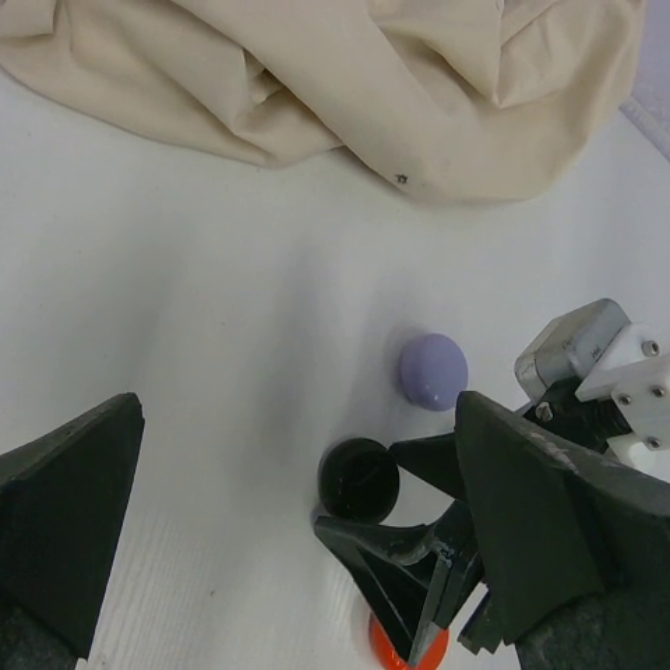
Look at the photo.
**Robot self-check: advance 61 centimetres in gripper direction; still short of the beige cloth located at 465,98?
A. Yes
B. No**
B

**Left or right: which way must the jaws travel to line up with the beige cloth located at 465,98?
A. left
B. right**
B

